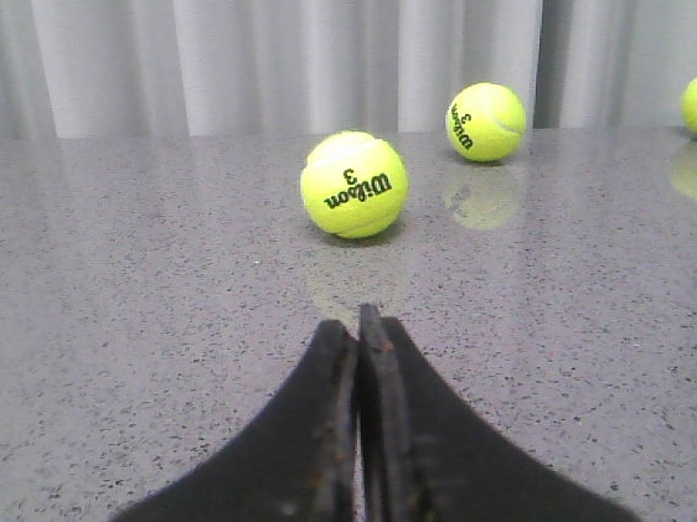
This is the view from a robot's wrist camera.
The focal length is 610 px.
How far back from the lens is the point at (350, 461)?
8.7 centimetres.

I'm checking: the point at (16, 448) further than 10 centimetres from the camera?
Yes.

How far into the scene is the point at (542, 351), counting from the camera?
27.5 centimetres.

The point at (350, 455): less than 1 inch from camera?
No.

